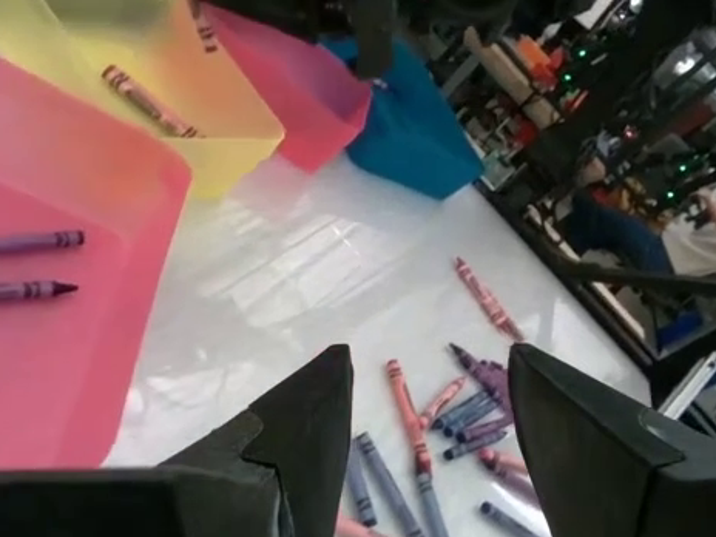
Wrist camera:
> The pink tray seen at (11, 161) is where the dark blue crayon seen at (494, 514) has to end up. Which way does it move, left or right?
left
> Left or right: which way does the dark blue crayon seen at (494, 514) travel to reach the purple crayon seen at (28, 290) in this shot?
left
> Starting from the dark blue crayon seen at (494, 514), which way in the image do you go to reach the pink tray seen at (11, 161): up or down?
up
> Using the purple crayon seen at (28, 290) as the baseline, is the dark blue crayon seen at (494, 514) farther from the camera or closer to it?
farther
